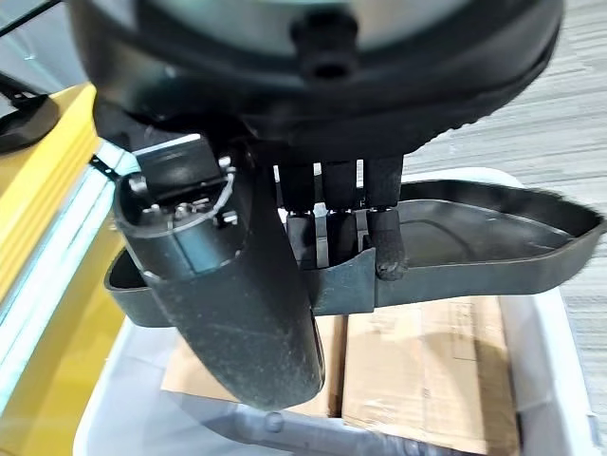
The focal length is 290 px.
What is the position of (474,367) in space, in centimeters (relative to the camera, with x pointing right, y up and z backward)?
(20.5, -15.6, -34.4)

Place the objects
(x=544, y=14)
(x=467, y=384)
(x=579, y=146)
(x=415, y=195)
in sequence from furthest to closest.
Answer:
(x=579, y=146) > (x=467, y=384) > (x=415, y=195) > (x=544, y=14)

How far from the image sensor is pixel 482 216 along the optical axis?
0.189 meters

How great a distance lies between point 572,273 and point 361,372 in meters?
0.304

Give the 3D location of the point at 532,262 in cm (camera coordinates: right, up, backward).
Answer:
(9.7, -1.1, -12.2)

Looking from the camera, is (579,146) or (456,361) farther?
(579,146)

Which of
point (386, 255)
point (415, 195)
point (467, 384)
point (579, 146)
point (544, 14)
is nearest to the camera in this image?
point (544, 14)

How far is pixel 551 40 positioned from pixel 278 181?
0.090 metres

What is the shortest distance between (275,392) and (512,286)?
0.371 feet

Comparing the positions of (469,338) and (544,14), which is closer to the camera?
(544,14)

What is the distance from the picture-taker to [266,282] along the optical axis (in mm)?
61

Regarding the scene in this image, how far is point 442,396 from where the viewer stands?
342mm

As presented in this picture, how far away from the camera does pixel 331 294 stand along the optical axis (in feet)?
0.390

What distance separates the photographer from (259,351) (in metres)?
0.066

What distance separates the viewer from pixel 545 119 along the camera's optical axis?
2.983 feet

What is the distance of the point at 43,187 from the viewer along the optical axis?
538mm

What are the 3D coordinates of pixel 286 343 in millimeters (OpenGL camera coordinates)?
(-4, -26, -69)

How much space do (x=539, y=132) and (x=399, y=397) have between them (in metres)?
0.973

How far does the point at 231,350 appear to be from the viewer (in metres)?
0.065

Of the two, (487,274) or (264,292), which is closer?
(264,292)

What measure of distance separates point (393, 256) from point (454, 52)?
0.079 meters

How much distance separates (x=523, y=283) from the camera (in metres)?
0.126
